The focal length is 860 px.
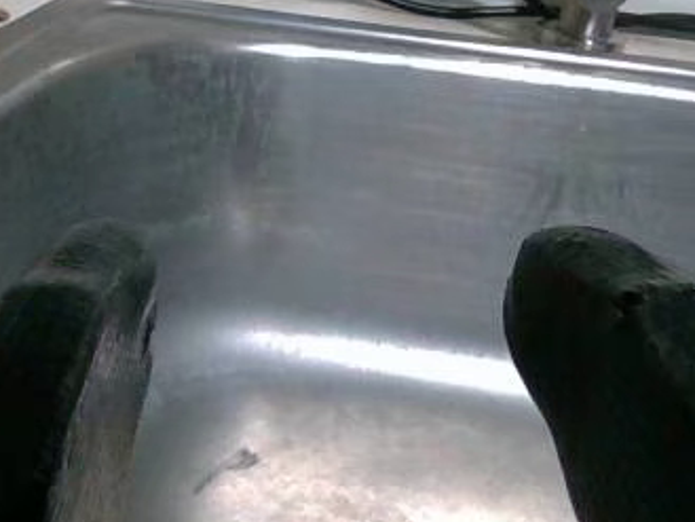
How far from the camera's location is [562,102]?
1.340ft

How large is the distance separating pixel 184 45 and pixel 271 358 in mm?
168

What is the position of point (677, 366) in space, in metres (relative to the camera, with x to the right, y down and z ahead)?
(0.026, 0.008, 0.071)

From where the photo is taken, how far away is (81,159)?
0.34 metres

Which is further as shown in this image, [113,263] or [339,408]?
[339,408]

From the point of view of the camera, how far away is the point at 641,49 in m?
0.45

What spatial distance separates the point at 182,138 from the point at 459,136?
0.441ft

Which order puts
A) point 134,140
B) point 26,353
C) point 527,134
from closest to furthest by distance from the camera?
point 26,353 < point 134,140 < point 527,134

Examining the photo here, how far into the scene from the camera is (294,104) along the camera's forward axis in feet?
1.32

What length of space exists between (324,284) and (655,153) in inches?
6.90

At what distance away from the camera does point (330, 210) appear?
0.43m

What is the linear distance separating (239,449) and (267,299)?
7.9 centimetres

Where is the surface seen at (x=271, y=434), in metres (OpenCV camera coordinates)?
(-0.037, 0.084, 0.417)

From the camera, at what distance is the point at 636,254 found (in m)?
0.09

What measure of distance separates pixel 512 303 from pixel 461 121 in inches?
12.39

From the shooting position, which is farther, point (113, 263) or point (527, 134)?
point (527, 134)

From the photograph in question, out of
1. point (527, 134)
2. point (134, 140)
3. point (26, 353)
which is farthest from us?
point (527, 134)

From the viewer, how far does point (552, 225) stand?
1.424 feet

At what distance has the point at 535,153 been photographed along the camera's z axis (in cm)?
41.8

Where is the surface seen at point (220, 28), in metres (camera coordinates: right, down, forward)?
(-0.060, -0.111, 0.393)

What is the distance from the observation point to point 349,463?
0.41m

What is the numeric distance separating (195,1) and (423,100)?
5.39 inches

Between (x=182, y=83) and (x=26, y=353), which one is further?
(x=182, y=83)
